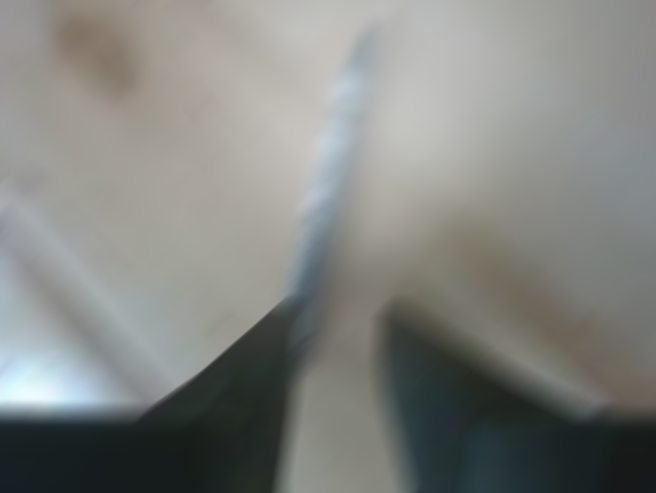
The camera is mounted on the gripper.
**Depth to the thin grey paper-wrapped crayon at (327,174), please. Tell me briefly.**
Around 4.3 inches.

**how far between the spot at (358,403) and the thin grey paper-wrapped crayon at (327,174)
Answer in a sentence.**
I'd say 2.4 inches.

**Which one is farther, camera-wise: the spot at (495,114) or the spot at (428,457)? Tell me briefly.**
Looks like the spot at (495,114).

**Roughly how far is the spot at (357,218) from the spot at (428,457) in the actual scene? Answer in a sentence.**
I'd say 2.3 inches.

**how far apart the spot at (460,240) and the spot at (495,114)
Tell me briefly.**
Estimated: 1.2 inches.

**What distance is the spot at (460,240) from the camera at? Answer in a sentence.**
The camera is 4.3 inches from the spot at (460,240).

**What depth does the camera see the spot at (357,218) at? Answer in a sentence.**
The depth is 4.5 inches.

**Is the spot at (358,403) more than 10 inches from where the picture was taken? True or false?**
False.

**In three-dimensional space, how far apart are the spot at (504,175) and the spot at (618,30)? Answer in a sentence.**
They're about 1.4 inches apart.

